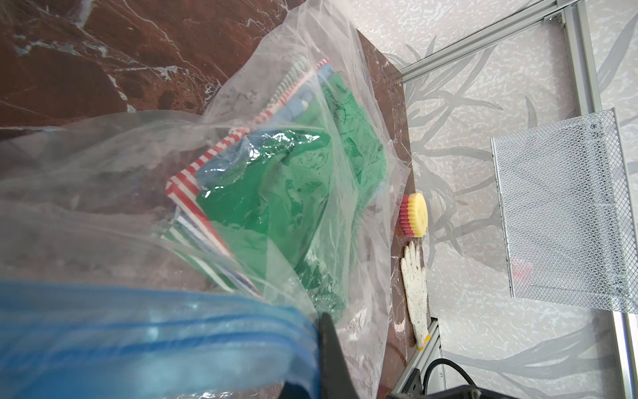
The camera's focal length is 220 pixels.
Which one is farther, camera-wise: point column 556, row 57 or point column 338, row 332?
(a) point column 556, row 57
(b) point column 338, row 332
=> a
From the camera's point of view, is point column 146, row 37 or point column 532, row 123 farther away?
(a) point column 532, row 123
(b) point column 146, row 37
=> a
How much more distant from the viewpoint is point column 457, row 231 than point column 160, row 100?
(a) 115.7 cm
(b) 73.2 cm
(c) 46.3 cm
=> c
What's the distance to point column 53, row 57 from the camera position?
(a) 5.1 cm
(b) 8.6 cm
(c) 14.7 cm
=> c
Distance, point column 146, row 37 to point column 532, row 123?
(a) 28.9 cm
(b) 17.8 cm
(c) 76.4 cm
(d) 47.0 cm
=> c
